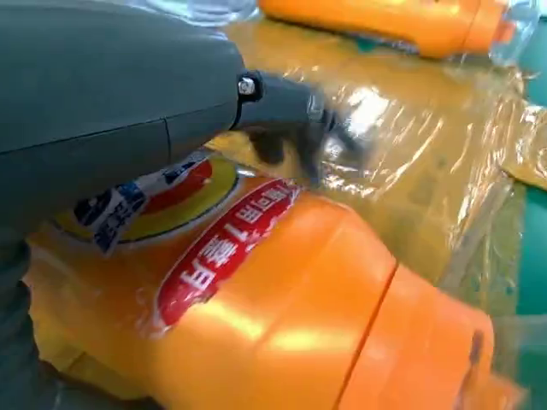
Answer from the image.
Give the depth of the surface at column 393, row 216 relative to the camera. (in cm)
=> 21 cm
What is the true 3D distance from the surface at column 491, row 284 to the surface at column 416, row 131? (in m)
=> 0.13 m
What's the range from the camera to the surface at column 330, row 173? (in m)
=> 0.23 m
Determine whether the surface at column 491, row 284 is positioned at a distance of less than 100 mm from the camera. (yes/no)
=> no
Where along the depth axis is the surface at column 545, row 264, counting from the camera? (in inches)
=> 8 in
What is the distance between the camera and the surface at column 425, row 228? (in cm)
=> 20 cm
